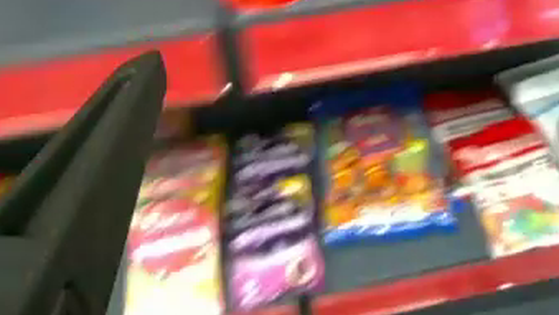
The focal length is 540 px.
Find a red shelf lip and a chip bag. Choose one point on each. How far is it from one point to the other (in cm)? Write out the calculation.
Red shelf lip: pixel (368, 38), depth ≈ 34.0 cm
Chip bag: pixel (383, 167), depth ≈ 71.3 cm
Difference in the image plane ≈ 13.5 cm
Depth difference = 71.3 − 34.0 = 37.3 cm
Straight-line distance = √(difference in the image plane² + depth difference²) = √(13.5² + 37.3²) = 39.7 cm
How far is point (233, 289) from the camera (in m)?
0.639
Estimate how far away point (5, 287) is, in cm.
6.8
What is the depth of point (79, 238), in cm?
8.3
